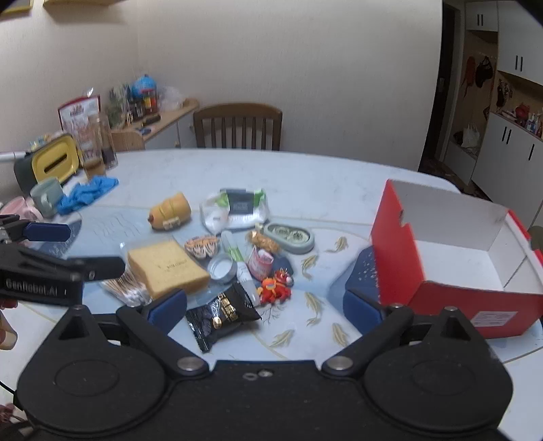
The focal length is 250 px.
Q: Where, right or left, would the wrapped bread slab @ x=168, y=267 be in a left-right mirrored copy of the picture?
A: right
Q: To widen the gap between the red toy @ x=276, y=288 and the yellow hot-dog toy @ x=170, y=210 by moving only the yellow hot-dog toy @ x=170, y=210, should it be shoved right or left in the image?
A: left
Q: In which direction, left or right, would the wrapped bread slab @ x=168, y=267 travel across the frame if it were brought toward the middle?
A: right
